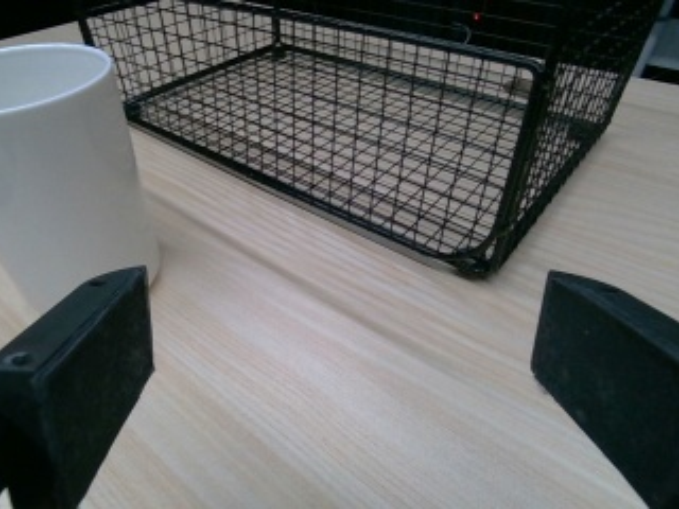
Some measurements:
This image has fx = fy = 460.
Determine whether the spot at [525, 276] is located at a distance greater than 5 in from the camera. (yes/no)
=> Yes.
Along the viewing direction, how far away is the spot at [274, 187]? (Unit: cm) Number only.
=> 27.8
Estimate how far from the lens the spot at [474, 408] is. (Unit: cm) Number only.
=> 18.0
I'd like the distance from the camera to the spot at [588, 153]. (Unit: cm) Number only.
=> 32.9
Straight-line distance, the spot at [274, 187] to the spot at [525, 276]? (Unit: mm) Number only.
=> 146
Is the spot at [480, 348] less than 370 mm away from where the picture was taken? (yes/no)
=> Yes.
